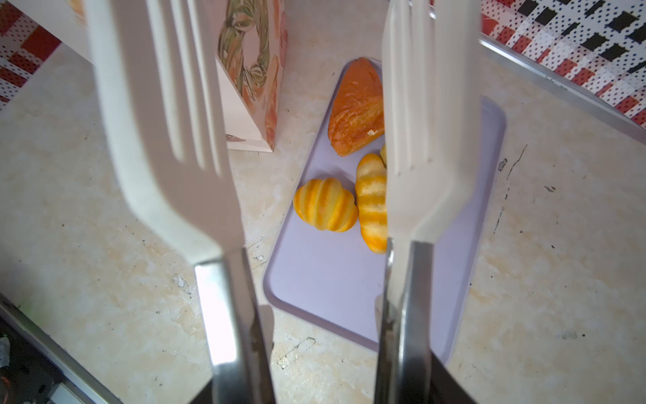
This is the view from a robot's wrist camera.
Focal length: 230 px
> which one closer to camera, the point at column 390, row 146 or the point at column 557, row 144?
the point at column 390, row 146
> Along the viewing direction, how far away is the point at column 345, row 87?
32.6 cm
> Please report the distance between the lens and the point at column 371, row 108.
32.1 cm
> Tell me the distance from the viewpoint to the point at column 359, row 142.
33.3 cm
> Checking: how far is the point at column 349, row 355 from my camera right now?
30.7 cm
> please estimate depth for the point at column 268, row 131
32.1 cm
